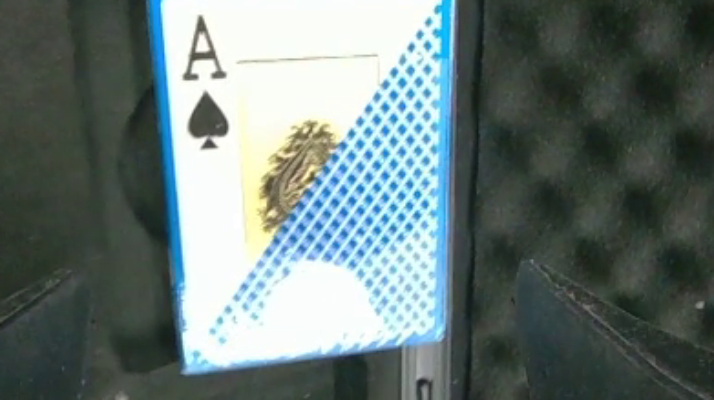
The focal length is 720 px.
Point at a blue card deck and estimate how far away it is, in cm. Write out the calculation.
Pixel: (309, 167)
Edges: (165, 167), (450, 167)
Size in the image = 450 - 165 = 285 px
True size ≈ 6.5 cm
Depth = focal length × true size / size in the image = 720 × 6.5 / 285 = 16.4 cm
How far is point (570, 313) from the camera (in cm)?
11.3
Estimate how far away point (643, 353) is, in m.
0.092
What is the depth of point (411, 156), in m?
0.165
